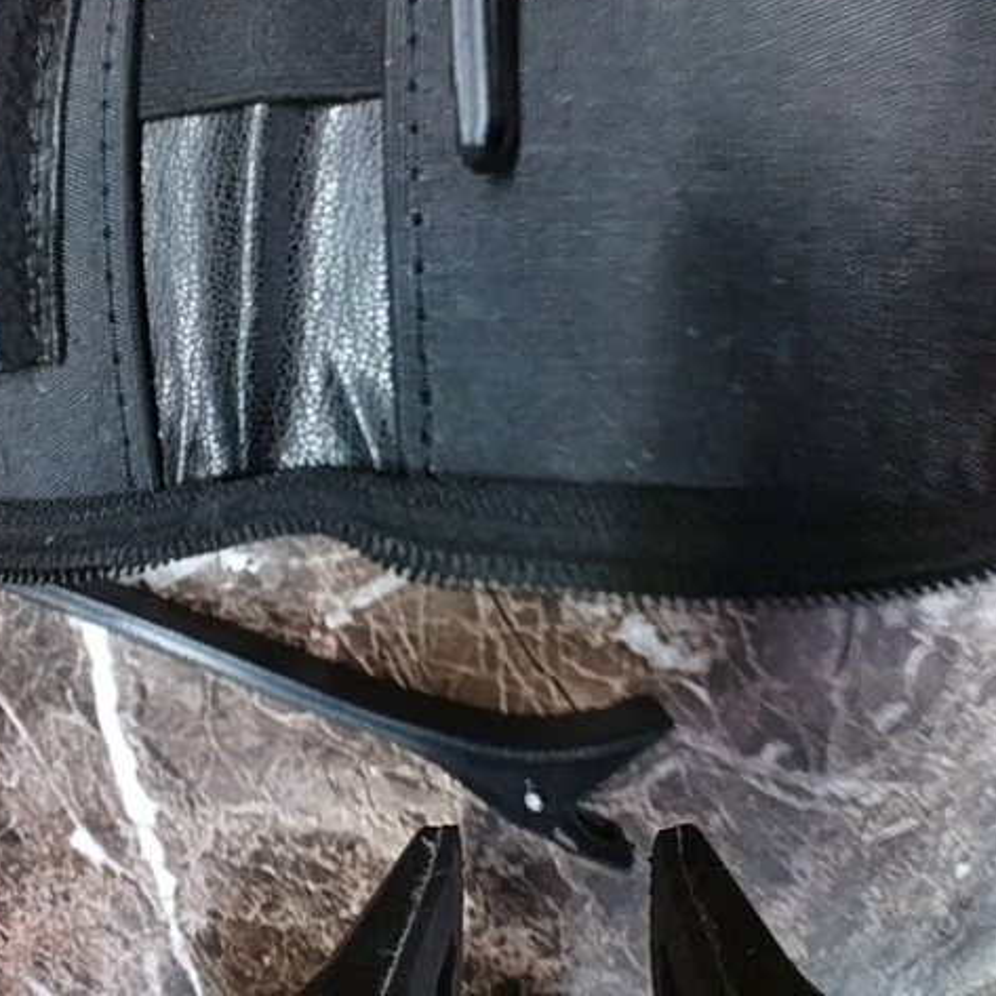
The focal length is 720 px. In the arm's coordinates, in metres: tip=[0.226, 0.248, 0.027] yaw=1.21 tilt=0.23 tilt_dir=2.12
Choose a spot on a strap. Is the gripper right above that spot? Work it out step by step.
Strap: at (226, 47)
Spot straight below the gripper: (549, 815)
Error right in the image ~ -0.037 m
Error up in the image ~ 0.108 m
Image right, in the arm's axes = (cos(yaw), sin(yaw)) = (cos(1.21), sin(1.21)) = (0.353, 0.936)
Image up, in the arm's axes = (-sin(yaw), cos(yaw)) = (-0.936, 0.353)
Move = error right * image right + error up * image up = -0.037 * (0.353, 0.936) + 0.108 * (-0.936, 0.353) = (-0.114, 0.003) m
Goal = tip + move = (0.226, 0.248) + (-0.114, 0.003) = (0.112, 0.251) m
Length of the move = sqrt((-0.114)**2 + 0.003**2) = 0.114 m
Lined up (within 0.02 m)? 0.114 >= 0.02, so no
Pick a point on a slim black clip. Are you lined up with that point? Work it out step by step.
Slim black clip: at (498, 102)
Spot straight below the gripper: (549, 815)
Error right in the image ~ -0.005 m
Error up in the image ~ 0.099 m
Image right, in the arm's axes = (cos(yaw), sin(yaw)) = (cos(1.21), sin(1.21)) = (0.353, 0.936)
Image up, in the arm's axes = (-sin(yaw), cos(yaw)) = (-0.936, 0.353)
Move = error right * image right + error up * image up = -0.005 * (0.353, 0.936) + 0.099 * (-0.936, 0.353) = (-0.094, 0.030) m
Goal = tip + move = (0.226, 0.248) + (-0.094, 0.030) = (0.132, 0.278) m
Length of the move = sqrt((-0.094)**2 + 0.030**2) = 0.099 m
Lined up (within 0.02 m)? 0.099 >= 0.02, so no
